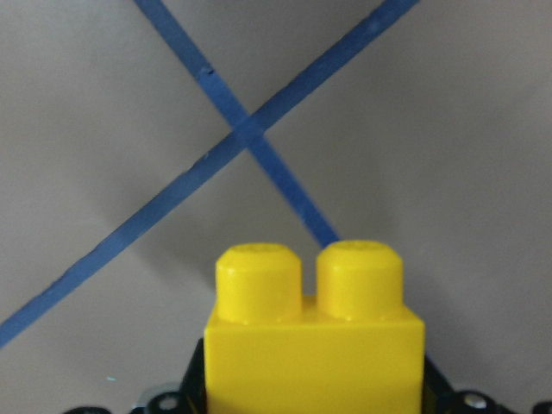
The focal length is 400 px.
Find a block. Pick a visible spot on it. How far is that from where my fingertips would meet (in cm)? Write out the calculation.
Where the fingertips would meet: pixel (309, 352), depth: about 16.0 cm
Block: pixel (315, 337), depth: about 11.7 cm
Forward = object depth - fingertip depth = 11.7 - 16.0 = -4.3 cm
Right of the fingertips: about -0.2 cm
Down from the fingertips: about -2.0 cm
Total distance = sqrt(forward^2 + right^2 + down^2) = sqrt((-4.3)^2 + (-0.2)^2 + (-2.0)^2) = 4.7 cm
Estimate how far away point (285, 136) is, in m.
0.19
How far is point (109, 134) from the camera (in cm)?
19.1
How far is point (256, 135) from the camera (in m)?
0.19
